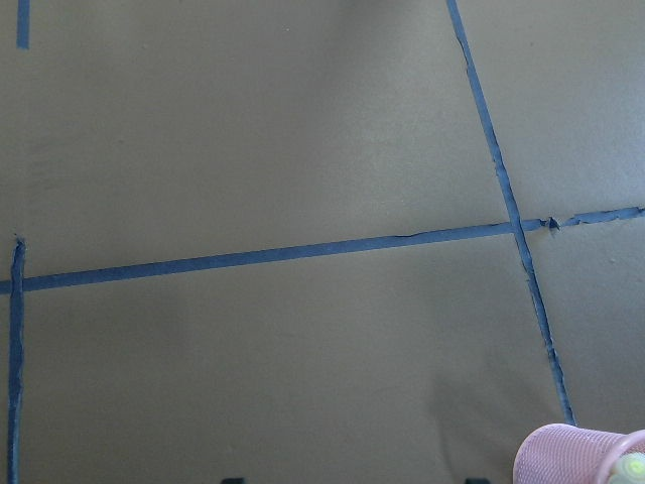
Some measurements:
> What distance separates pixel (476, 227) from the camera?
A) 27.4 cm
B) 40.4 cm
B) 40.4 cm
> I'm checking: pixel (60, 429) further than 20 cm from the camera?
A) No
B) Yes
B) Yes
> How far from the camera would you say pixel (612, 426) is?
A) 37.0 cm
B) 18.2 cm
A) 37.0 cm
> What's the z-distance of pixel (18, 282) from the camera?
A) 34.3 cm
B) 19.0 cm
C) 10.5 cm
D) 5.8 cm
A) 34.3 cm
> Distance of pixel (207, 206) from the lens?
A) 37.9 cm
B) 78.1 cm
C) 161.0 cm
A) 37.9 cm
